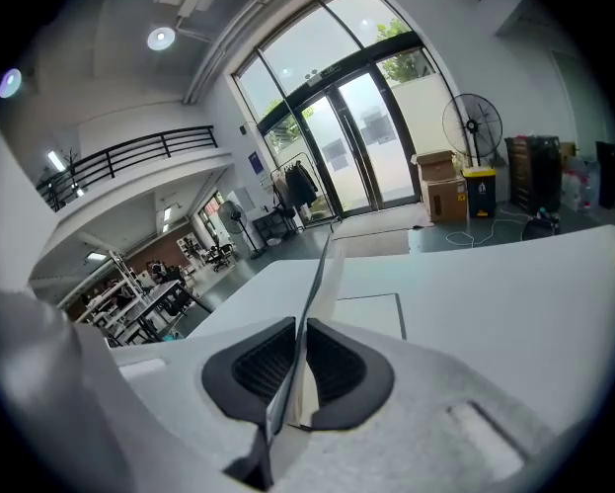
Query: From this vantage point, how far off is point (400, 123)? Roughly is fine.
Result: Roughly 6 feet from the viewpoint.
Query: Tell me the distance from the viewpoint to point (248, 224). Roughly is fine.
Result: 11 feet or so.
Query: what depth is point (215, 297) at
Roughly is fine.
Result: The depth is 8 feet.
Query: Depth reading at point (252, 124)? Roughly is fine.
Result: I'd say 9 feet.
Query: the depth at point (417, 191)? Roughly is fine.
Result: Around 7 feet.
